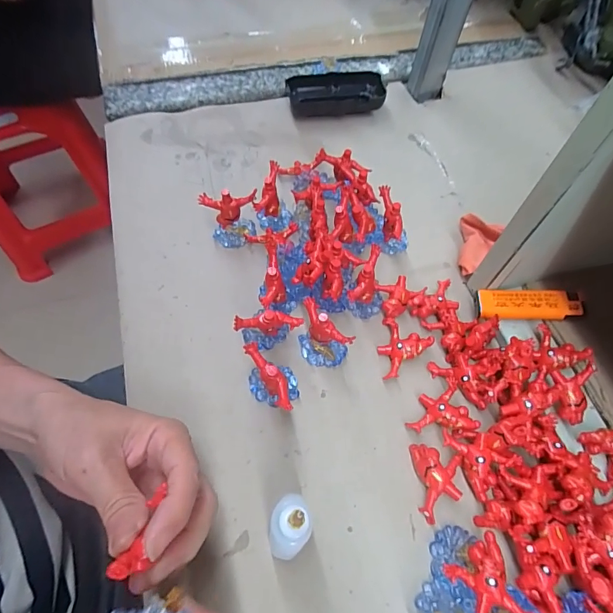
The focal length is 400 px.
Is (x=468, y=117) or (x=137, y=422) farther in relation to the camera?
(x=468, y=117)

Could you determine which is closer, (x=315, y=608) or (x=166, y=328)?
(x=315, y=608)

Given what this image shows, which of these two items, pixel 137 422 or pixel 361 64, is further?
pixel 361 64

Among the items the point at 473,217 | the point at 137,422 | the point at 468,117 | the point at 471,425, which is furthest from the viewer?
the point at 468,117

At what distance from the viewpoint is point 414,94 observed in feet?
1.596

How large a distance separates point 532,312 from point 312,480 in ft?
0.701

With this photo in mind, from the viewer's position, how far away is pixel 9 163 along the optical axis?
1227 mm

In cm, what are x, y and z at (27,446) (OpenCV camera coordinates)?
(-17.5, 8.8, 25.3)

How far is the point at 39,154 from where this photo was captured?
1.215 meters

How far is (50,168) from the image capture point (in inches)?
49.13

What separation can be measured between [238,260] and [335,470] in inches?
7.68

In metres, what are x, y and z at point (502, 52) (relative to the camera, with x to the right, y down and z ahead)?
(0.258, -0.334, 0.534)

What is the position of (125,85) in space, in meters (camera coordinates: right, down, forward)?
(-0.205, -0.251, 0.460)

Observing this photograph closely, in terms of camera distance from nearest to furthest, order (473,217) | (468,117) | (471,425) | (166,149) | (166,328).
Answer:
(471,425), (166,328), (473,217), (166,149), (468,117)

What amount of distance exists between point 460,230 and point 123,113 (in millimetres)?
382

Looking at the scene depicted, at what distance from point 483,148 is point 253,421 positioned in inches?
17.02

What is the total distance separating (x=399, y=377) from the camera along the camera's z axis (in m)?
0.313

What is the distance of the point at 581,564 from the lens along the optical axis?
0.786 ft

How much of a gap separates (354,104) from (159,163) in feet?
0.745

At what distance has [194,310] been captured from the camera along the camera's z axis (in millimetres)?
337

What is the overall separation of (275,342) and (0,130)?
0.905m

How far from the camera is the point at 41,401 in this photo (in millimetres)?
247

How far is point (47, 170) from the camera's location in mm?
1252
